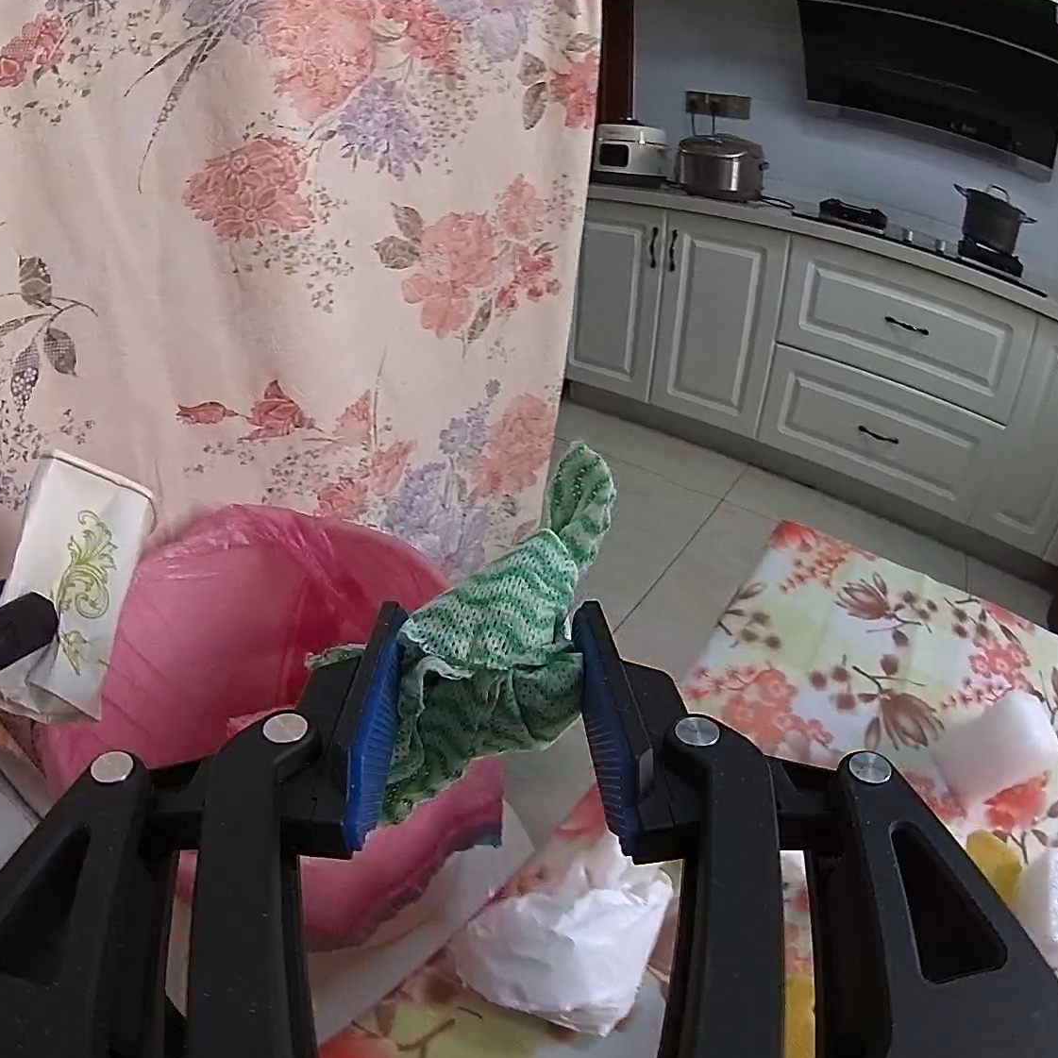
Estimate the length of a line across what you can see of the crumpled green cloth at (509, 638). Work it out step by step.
True size ≈ 3.3 cm
Endpoints: (407, 620), (572, 649)
Apparent size = √((572 - 407)² + (649 - 620)²) = 168 px
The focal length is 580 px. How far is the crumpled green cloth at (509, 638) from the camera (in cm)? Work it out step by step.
Distance = focal length × true size / apparent size = 580 × 3.3 / 168 = 11.4 cm
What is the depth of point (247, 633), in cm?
38.3
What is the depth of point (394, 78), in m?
0.357
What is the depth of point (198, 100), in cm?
26.1
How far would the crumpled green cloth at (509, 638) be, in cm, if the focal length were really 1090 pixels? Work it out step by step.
Distance = focal length × true size / apparent size = 1090 × 3.3 / 168 = 21.4 cm
